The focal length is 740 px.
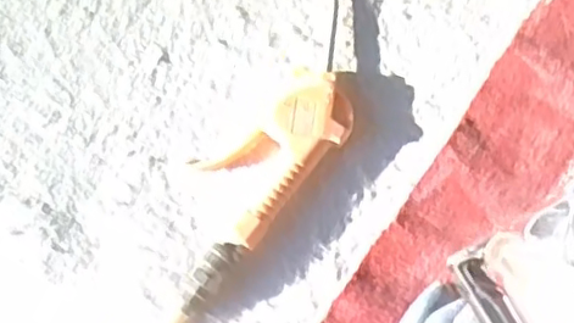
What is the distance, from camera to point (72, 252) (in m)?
0.490

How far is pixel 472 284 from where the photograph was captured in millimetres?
410

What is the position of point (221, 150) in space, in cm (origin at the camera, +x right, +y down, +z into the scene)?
(-4.6, -0.8, 51.3)

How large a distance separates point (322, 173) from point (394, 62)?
9.7 cm

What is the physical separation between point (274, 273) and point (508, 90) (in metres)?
0.204

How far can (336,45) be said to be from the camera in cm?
53.2

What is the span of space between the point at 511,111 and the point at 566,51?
0.197 ft

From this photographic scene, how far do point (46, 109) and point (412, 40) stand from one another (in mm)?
264

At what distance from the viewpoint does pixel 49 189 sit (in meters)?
0.501

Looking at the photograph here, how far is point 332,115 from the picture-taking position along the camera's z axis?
0.502 m

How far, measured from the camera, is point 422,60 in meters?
0.533

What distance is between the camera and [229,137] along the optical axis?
51.6cm

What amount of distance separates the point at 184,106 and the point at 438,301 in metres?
0.214

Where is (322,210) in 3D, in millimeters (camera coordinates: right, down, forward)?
(23, 32, 501)

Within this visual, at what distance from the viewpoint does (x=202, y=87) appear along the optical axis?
52.6cm

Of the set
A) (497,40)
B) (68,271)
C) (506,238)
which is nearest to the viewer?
(506,238)

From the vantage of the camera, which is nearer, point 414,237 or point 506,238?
point 506,238

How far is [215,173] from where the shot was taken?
1.671 ft

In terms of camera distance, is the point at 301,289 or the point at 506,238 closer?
the point at 506,238

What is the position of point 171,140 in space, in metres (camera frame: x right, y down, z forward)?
(-0.081, -0.014, 0.515)

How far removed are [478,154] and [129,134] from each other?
0.238 meters

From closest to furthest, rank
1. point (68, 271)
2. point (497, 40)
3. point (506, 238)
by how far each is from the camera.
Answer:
point (506, 238) → point (68, 271) → point (497, 40)
